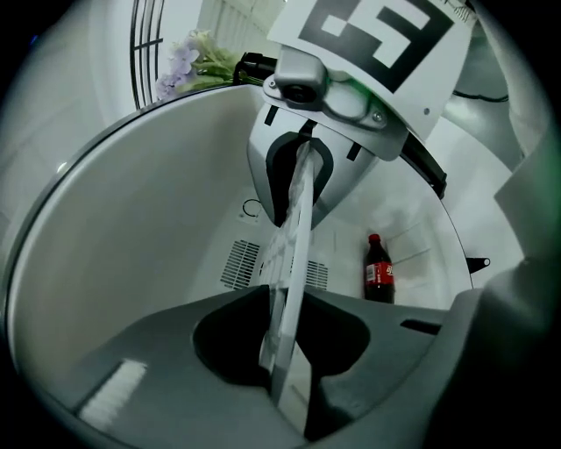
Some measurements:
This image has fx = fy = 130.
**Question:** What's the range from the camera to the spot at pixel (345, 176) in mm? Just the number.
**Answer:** 88

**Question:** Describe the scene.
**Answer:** A gripper with a black-and-white marker holds a thin white slotted object over a large white tub-like container. A dark bottle with a red cap and label stands inside on the right. Pale purple flowers with green leaves are visible at the top left, near some dark metal bars.

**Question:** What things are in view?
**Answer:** Gripper, white basket-like item, dark bottle with red cap, flowers, white tub

